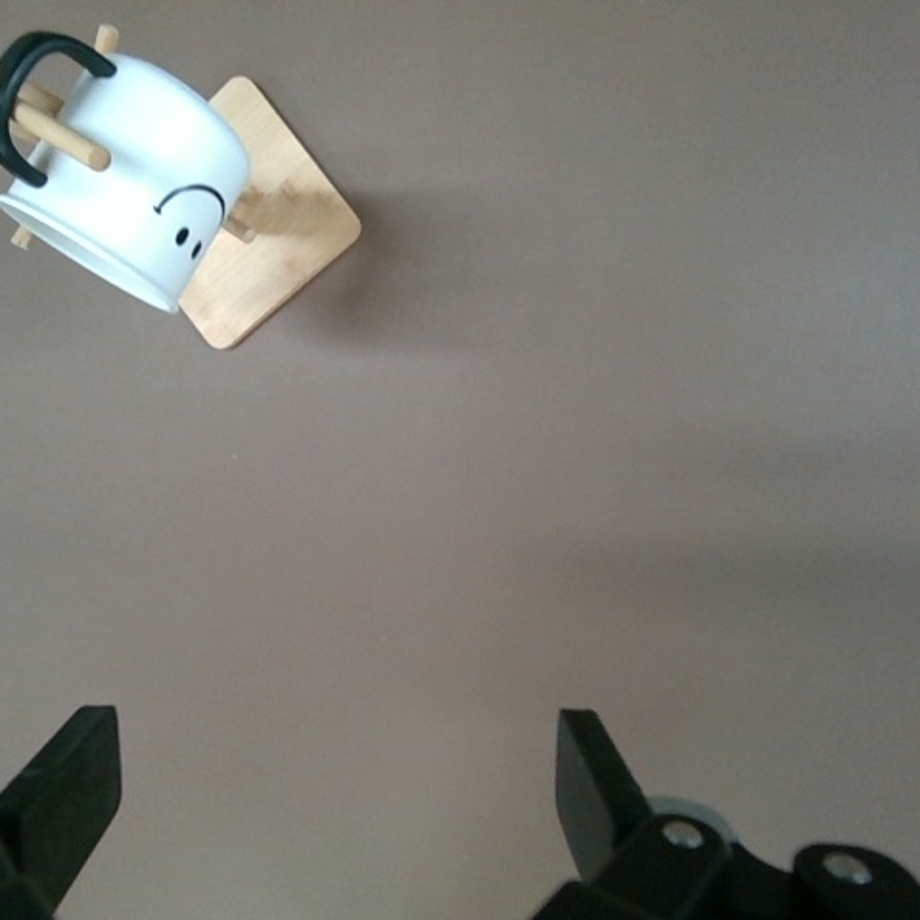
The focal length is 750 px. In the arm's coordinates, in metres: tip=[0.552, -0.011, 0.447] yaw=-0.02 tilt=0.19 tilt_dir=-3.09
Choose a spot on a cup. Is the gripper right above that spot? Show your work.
Cup: pixel (133, 173)
Spot straight below the gripper: (476, 487)
Gap right in the image ≈ -0.130 m
Gap up in the image ≈ 0.177 m
Image right, in the arm's axes = (cos(yaw), sin(yaw)) = (cos(-0.02), sin(-0.02)) = (1.000, -0.020)
Image up, in the arm's axes = (-sin(yaw), cos(yaw)) = (0.020, 1.000)
Move = gap right × image right + gap up × image up = -0.130 × (1.000, -0.020) + 0.177 × (0.020, 1.000) = (-0.126, 0.180) m
New position = tip + move = (0.552, -0.011) + (-0.126, 0.180) = (0.426, 0.169) m
Distance to move = √((-0.126)² + 0.180²) = 0.220 m
Lined up (within 0.02 m)? 0.220 ≥ 0.02, so no
